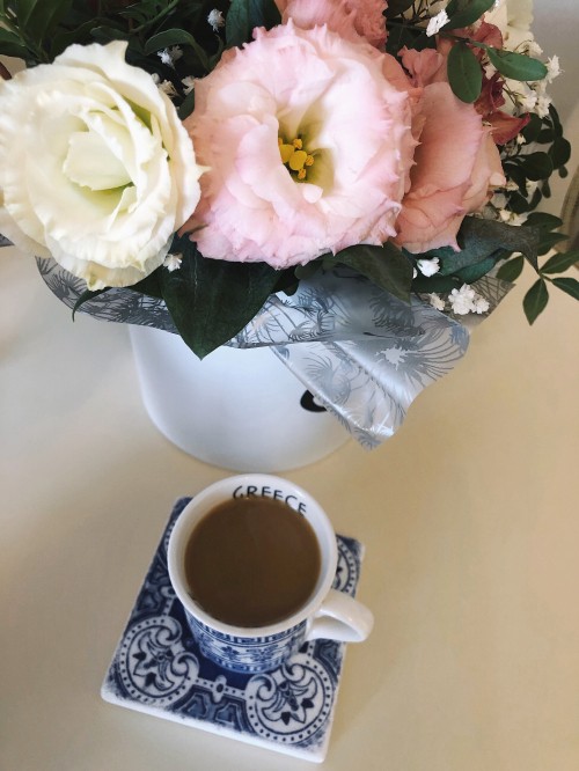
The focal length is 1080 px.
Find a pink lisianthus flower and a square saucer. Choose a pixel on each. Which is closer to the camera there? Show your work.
Pink lisianthus flower: pixel (300, 148), depth ≈ 34.6 cm
Square saucer: pixel (217, 690), depth ≈ 43.7 cm
Comparison: 34.6 < 43.7
Answer: pink lisianthus flower
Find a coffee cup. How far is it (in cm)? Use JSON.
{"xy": [265, 596], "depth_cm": 43.7}
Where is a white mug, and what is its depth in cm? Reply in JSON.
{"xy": [291, 629], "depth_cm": 41.0}
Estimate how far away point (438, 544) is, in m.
0.50
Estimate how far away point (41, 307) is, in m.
0.57
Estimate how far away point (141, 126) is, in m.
0.32
